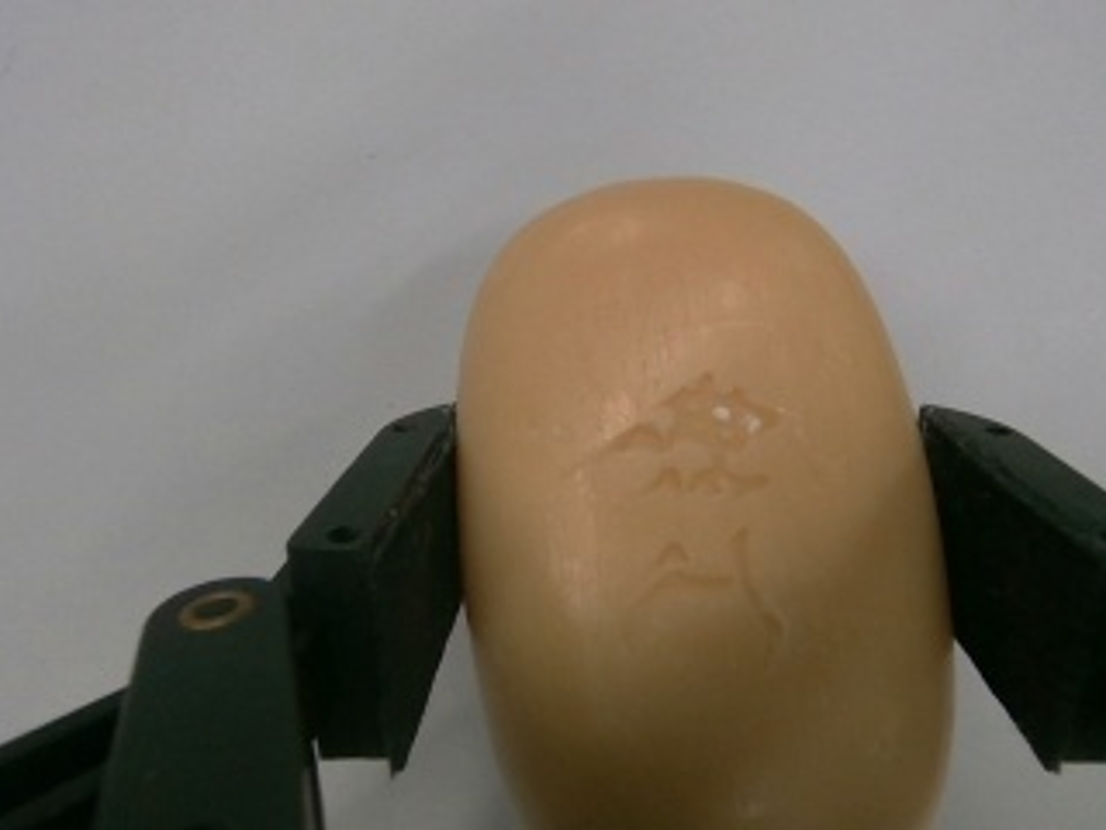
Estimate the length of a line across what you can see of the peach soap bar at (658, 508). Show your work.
Physical span: about 5.3 cm
Opposite edges: (461, 515), (931, 499)
Apparent span = sqrt((931 - 461)^2 + (515 - 499)^2) = 470 px
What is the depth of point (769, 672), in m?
0.07
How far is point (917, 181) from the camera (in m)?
0.15
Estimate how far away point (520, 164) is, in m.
0.15
